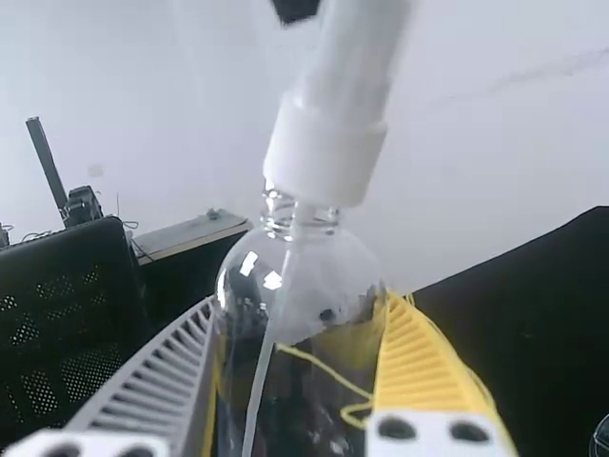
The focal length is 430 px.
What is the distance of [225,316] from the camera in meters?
0.108

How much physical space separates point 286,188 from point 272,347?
0.038 m

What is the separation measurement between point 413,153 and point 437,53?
7.42 inches

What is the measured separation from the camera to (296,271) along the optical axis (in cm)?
10.1

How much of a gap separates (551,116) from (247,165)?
0.855 m

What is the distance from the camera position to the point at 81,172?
4.185 ft

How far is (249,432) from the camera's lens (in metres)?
0.109

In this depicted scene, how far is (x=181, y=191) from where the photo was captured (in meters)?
1.380

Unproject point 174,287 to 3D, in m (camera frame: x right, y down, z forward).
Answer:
(-0.343, 0.185, 1.251)

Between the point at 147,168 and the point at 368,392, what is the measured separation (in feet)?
4.340

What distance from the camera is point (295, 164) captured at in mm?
95

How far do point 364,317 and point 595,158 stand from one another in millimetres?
616

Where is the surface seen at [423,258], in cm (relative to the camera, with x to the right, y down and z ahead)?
(27.5, 7.5, 91.1)

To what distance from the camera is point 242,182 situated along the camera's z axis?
1334mm

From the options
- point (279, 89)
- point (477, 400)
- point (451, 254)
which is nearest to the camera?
point (477, 400)

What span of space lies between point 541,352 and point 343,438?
0.512 m

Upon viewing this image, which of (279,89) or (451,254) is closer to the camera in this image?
(451,254)

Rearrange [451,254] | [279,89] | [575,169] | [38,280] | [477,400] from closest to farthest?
[477,400], [38,280], [575,169], [451,254], [279,89]

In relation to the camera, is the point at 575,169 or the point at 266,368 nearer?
the point at 266,368

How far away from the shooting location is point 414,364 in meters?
0.096

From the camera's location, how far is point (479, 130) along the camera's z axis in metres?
0.707

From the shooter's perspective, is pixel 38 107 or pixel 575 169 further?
pixel 38 107

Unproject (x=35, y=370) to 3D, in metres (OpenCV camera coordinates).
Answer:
(-0.228, 0.131, 0.384)
